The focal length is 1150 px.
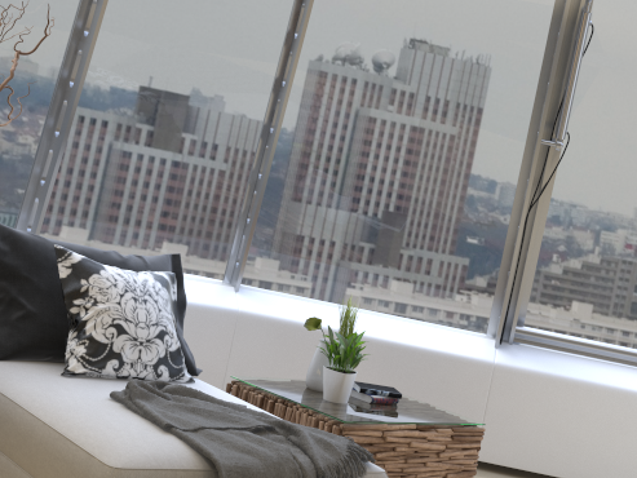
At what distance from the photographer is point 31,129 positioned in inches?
261

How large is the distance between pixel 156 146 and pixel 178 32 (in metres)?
0.70

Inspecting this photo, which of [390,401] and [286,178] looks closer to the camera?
[390,401]

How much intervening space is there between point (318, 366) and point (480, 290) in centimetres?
171

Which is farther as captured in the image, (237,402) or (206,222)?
(206,222)

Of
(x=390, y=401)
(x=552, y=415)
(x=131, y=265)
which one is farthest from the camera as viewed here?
(x=552, y=415)

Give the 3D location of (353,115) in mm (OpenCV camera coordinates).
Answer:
(212, -752, 6979)

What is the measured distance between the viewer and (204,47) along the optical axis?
6763 millimetres

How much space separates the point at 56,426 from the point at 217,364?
9.18 ft

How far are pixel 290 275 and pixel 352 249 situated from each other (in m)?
0.44

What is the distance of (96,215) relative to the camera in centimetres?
696

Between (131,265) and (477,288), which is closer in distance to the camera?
(131,265)

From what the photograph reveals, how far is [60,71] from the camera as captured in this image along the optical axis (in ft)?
21.5

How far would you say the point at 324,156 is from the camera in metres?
7.09

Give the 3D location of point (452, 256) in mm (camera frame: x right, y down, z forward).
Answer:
(836, 110, 7110)

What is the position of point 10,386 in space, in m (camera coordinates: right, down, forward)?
(-1.16, 0.56, 4.56)

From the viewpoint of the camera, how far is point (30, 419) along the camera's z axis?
13.9ft

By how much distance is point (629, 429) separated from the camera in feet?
21.6

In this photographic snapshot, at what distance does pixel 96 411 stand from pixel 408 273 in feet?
10.6

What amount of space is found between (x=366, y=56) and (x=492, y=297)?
1.70 meters

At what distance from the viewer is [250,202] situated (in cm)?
723

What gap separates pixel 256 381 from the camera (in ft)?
18.9

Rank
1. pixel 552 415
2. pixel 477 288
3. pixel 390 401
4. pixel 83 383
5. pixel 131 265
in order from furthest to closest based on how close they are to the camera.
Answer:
pixel 477 288, pixel 552 415, pixel 390 401, pixel 131 265, pixel 83 383
